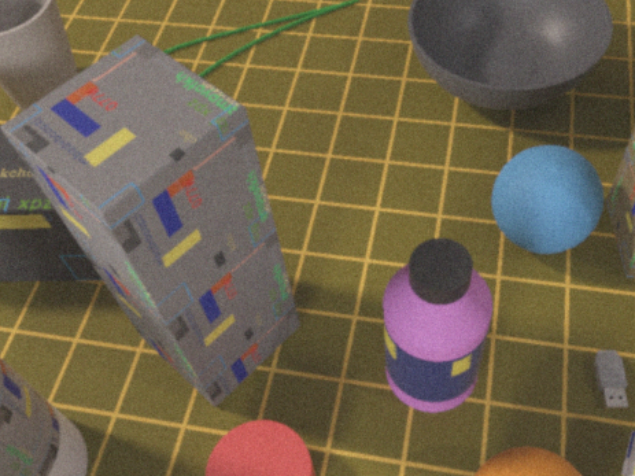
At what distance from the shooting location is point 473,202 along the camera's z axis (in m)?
0.497

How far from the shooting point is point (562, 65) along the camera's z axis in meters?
0.551

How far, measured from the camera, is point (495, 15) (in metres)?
0.585

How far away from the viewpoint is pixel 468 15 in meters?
0.583

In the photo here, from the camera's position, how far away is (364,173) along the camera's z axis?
52.2cm

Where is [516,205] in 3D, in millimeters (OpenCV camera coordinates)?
(121, -20, 428)

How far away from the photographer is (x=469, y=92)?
1.639 feet

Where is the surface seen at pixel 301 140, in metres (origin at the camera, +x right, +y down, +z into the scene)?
(-0.012, -0.074, 0.546)

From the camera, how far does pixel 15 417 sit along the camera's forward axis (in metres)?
0.341

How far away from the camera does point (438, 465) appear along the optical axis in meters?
0.395

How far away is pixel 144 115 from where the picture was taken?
29.8 centimetres
